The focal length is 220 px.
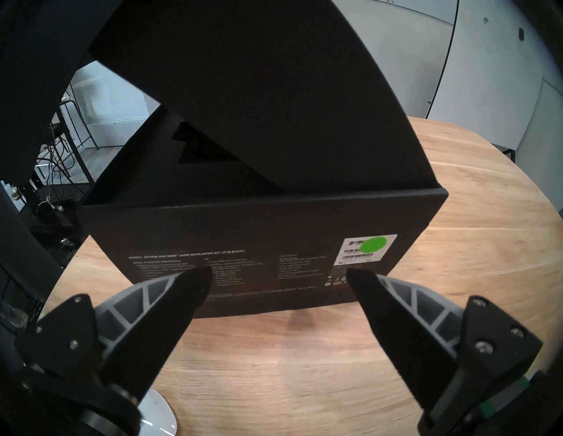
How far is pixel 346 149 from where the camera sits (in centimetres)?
10.0

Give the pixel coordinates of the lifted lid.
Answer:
[274, 91]

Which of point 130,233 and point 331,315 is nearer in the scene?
point 130,233

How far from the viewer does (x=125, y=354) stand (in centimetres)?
5.1

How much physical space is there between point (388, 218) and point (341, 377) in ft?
0.495

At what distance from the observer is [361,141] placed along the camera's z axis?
0.098m

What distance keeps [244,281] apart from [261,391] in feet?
0.337

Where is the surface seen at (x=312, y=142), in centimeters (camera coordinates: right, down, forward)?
(1.5, -3.2, 9.6)

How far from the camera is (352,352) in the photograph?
18.7 centimetres

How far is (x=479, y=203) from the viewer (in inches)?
13.86

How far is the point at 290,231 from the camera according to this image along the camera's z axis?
4.91 inches

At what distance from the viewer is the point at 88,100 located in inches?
66.83

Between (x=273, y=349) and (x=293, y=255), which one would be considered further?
(x=273, y=349)

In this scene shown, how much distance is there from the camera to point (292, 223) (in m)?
0.120

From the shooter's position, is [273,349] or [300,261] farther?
[273,349]

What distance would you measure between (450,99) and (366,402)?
6.864 feet

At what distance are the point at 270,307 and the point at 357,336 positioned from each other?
0.299 feet

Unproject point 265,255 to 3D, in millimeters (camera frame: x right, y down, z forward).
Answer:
(-9, 28, 138)
